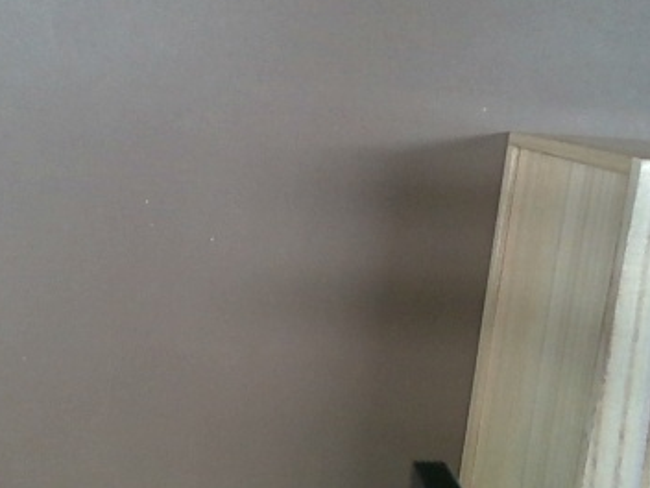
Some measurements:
**Camera distance of the surface at (250, 257)? Use centimetres. Tell me briefly.**
The surface at (250, 257) sits about 64.2 cm away.

**Compute the depth of the cabinet near (647, 390) in camera coordinates. Use centimetres. Tell me briefly.**
The camera is 46.7 cm from the cabinet near (647, 390).

**Estimate the distance between the camera and the surface at (420, 365). Use centimetres. Tell me briefly.**
Depth: 68.1 cm.

**Compute the depth of the surface at (429, 442) in camera coordinates. Use centimetres. Tell me briefly.**
Roughly 70.0 cm.

**Is the surface at (261, 466) nearer than 40 cm to the camera or not? (yes/no)**
No.

**Say the depth of the surface at (508, 32). Use centimetres. Tell me briefly.**
Maybe 62.2 cm.

**I want to know how far the surface at (562, 52) is from the camera. Use centimetres. Tell me briefly.**
63.1 cm from the camera.

**Could you check if the surface at (468, 439) is closer to the camera than 40 cm? (yes/no)**
No.

